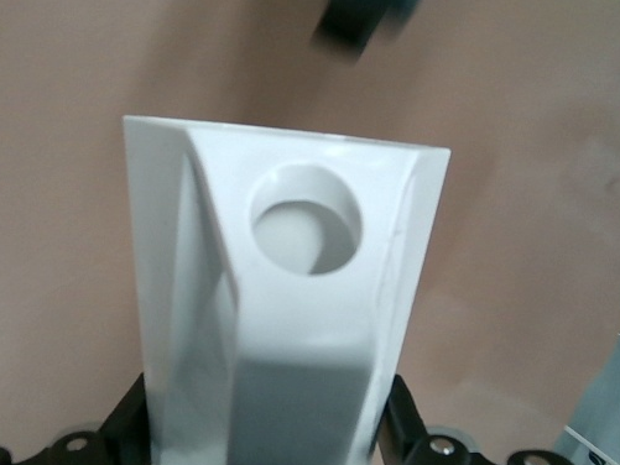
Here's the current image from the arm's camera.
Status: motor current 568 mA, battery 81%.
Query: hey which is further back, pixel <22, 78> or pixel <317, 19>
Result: Pixel <317, 19>
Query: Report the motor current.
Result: The motor current is 568 mA.
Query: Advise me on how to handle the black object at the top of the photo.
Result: It is blurry and only partly in view, so get a clearer look at it before approaching slowly and gripping it gently.
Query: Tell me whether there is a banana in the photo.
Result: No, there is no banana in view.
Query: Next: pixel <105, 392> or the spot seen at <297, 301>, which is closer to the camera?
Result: The spot seen at <297, 301>
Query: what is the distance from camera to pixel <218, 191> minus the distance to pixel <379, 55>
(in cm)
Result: About -34.4 cm
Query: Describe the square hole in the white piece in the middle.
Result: The hole is round, not square.
